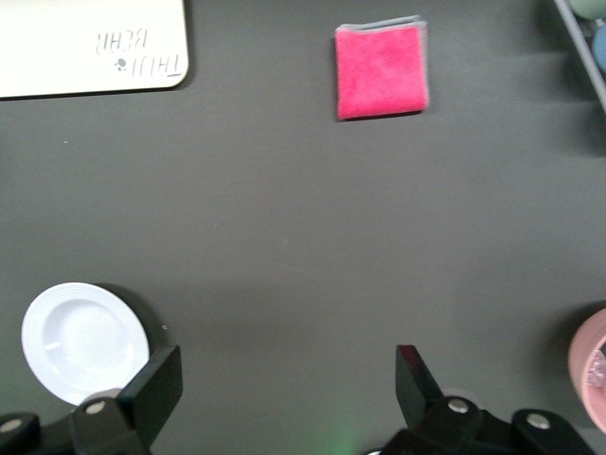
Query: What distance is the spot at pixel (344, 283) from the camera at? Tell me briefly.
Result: It's 56.8 centimeters away.
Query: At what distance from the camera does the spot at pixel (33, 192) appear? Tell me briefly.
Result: The depth is 59.9 centimeters.
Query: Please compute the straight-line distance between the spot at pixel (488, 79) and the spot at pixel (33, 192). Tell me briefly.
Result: Just about 72.0 centimeters.
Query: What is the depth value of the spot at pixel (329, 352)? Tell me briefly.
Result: It's roughly 59.1 centimeters from the lens.
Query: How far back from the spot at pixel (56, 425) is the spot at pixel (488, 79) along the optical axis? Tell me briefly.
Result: 38.5 centimeters farther.
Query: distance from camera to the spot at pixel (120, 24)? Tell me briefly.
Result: 53.2 centimeters, roughly.
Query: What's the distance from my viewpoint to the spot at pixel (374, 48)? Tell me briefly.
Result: Depth: 48.6 centimeters.
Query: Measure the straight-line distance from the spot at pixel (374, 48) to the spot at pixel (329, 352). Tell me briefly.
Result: 45.4 centimeters
